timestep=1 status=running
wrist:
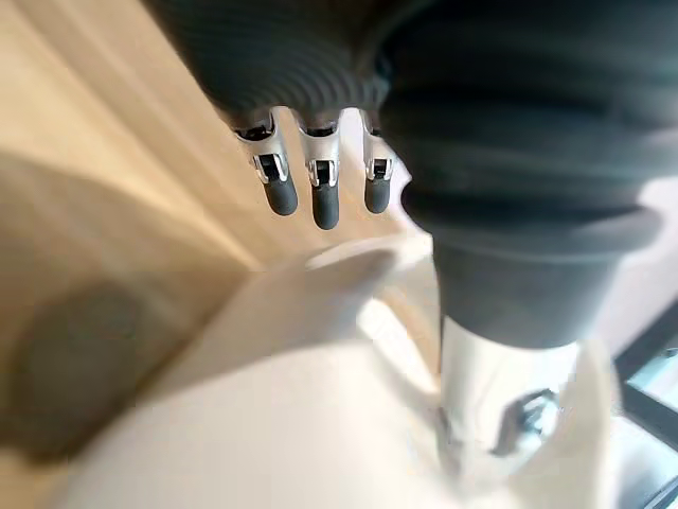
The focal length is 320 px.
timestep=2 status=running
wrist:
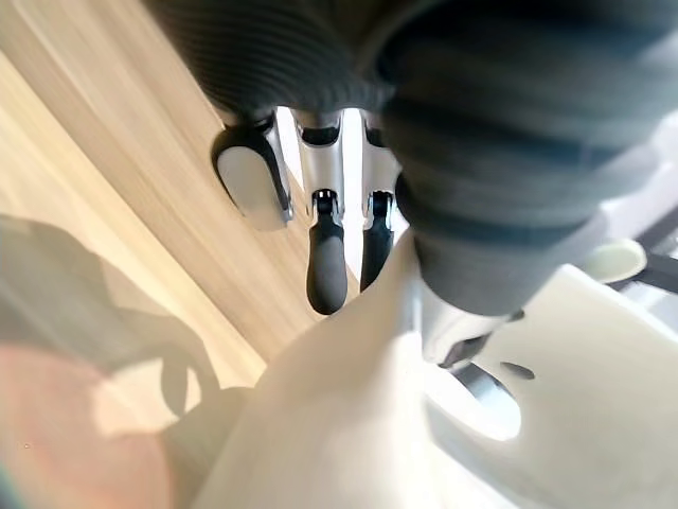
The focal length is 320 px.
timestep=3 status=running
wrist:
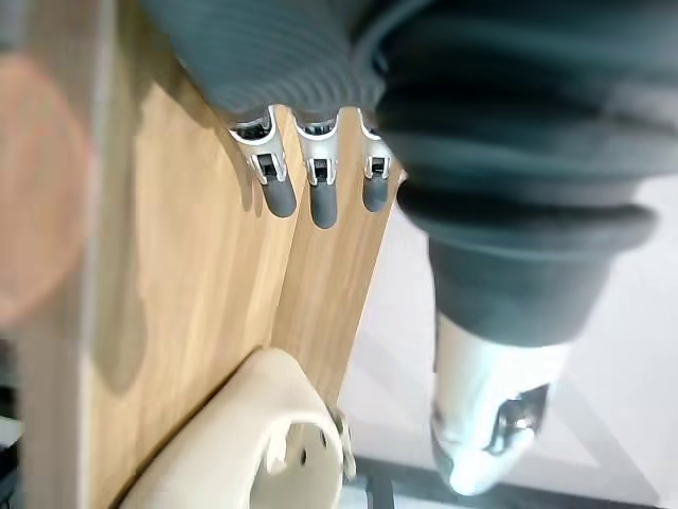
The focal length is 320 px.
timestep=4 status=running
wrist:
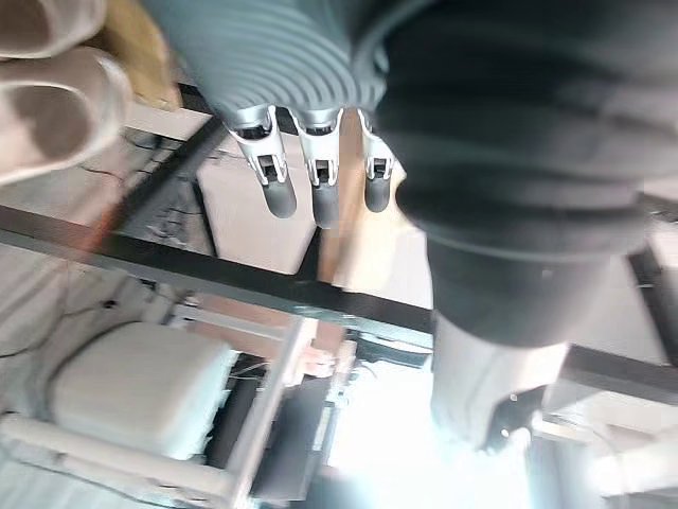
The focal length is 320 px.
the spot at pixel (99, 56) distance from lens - 317mm
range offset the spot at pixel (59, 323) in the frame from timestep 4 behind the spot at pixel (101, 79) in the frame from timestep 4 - 601mm
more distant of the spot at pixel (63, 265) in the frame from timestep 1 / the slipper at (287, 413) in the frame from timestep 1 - the spot at pixel (63, 265) in the frame from timestep 1
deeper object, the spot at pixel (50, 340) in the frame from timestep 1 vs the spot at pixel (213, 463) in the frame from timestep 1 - the spot at pixel (50, 340) in the frame from timestep 1
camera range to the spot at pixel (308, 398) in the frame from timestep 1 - 86mm
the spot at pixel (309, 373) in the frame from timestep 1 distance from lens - 91mm
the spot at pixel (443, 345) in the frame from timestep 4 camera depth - 63mm
